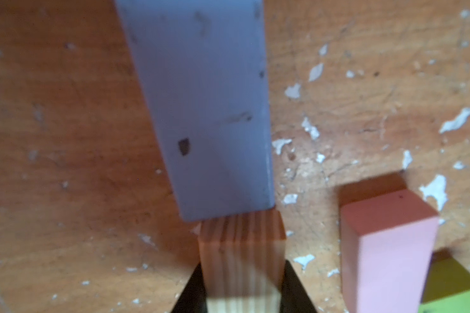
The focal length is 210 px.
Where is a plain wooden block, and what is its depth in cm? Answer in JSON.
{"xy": [242, 270], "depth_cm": 7.6}
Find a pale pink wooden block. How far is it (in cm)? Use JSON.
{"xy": [389, 225], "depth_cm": 7.7}
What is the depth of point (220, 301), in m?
0.083
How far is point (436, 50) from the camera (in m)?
0.064
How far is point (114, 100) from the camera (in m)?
0.061
